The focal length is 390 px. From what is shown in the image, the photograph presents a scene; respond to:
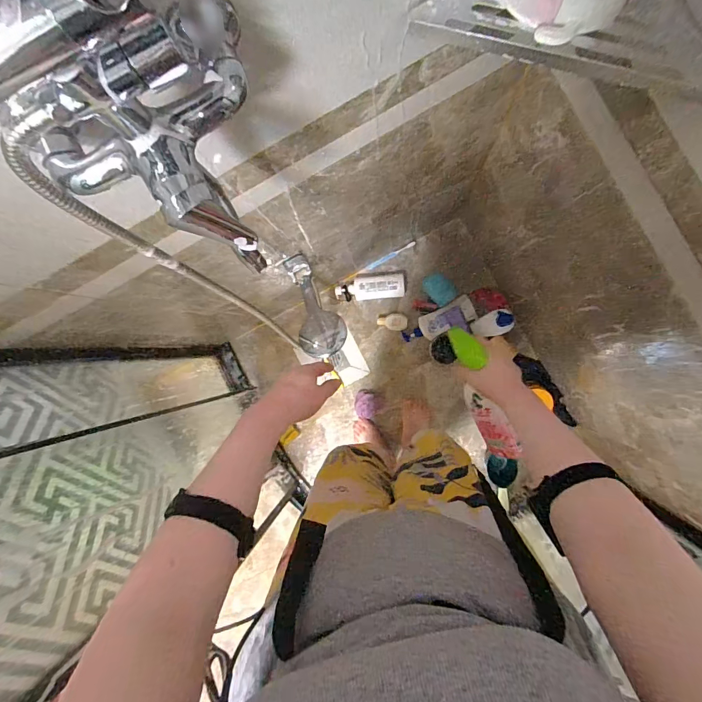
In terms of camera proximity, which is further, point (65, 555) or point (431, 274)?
point (431, 274)

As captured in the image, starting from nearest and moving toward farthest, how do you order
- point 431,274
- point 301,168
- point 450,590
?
point 450,590 < point 301,168 < point 431,274

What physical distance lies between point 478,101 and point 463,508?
64.3 centimetres

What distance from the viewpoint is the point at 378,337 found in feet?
4.646

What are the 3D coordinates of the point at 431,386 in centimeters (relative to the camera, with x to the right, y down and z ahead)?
(28.0, 12.0, 135.5)

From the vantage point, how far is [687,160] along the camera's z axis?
437 mm

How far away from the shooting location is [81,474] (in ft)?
2.270

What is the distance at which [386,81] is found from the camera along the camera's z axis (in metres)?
0.480

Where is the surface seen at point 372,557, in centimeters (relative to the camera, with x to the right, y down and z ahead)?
(2.3, 21.5, 41.8)

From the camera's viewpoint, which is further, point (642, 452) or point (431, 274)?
point (431, 274)

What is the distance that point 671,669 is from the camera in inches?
11.86

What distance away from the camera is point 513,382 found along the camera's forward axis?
1291mm

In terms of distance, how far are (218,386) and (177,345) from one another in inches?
10.09

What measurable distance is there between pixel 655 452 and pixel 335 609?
88.9 cm

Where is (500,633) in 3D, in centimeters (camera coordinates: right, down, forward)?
(9.8, 18.5, 26.1)

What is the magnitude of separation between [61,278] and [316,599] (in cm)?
52.9

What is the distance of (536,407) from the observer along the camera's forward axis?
1.302 metres

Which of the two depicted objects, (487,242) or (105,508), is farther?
(487,242)

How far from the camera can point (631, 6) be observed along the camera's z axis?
372mm

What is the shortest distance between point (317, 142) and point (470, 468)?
59.8 centimetres

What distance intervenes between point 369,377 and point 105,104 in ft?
4.003

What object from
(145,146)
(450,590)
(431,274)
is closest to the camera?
(145,146)

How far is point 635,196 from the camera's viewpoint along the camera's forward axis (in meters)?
0.548
